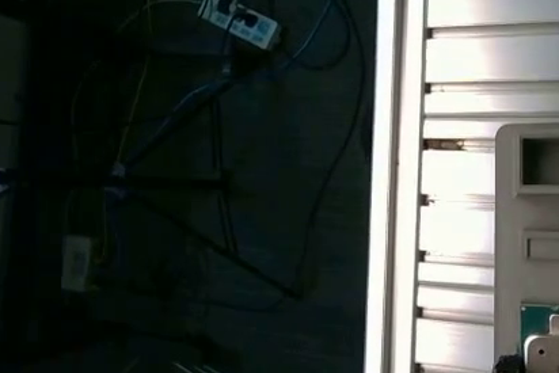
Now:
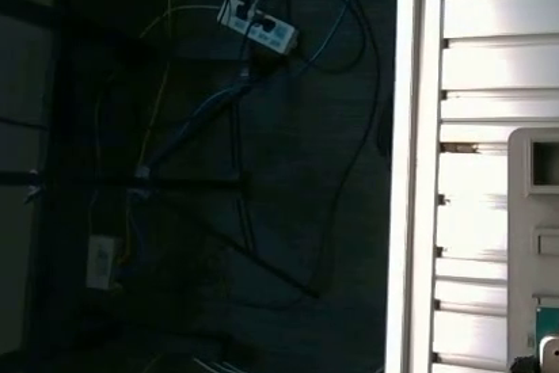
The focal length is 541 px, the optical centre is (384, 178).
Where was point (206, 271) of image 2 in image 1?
[186, 273]
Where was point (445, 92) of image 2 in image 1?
[429, 86]
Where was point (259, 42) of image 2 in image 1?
[241, 37]
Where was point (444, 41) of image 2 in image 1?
[428, 31]
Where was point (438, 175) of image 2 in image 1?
[421, 174]
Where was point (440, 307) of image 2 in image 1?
[423, 314]
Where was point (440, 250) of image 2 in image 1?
[423, 253]
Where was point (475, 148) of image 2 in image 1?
[460, 145]
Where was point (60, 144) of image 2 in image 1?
[35, 141]
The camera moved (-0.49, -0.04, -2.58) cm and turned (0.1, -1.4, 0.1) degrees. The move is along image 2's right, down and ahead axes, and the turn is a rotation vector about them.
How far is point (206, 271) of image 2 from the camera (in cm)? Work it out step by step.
Match in image 1: (186, 273)
Lens distortion: small
With the camera's turn undone = (186, 273) rotated by (-0.1, 1.4, -0.1) degrees = (201, 273)
Disparity in x = 201 − 206 = -5 px, too small to triangulate
Depth by eye ≈ 140.1 cm
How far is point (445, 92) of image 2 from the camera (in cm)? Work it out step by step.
Match in image 1: (429, 86)
Lens distortion: small
With the camera's turn undone = (429, 86) rotated by (-0.1, 1.4, -0.1) degrees = (442, 87)
Disparity in y = 87 − 92 = -5 px, too small to triangulate
Depth by eye ≈ 40.2 cm
